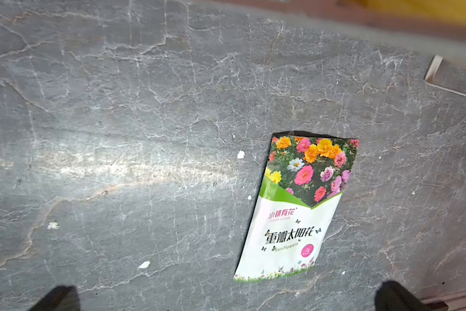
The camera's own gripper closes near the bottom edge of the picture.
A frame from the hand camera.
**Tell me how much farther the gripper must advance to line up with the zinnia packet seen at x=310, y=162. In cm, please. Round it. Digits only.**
17

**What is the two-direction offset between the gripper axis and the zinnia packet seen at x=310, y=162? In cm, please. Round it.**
right: 8 / down: 7

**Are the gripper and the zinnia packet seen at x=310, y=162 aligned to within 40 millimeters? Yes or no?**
No

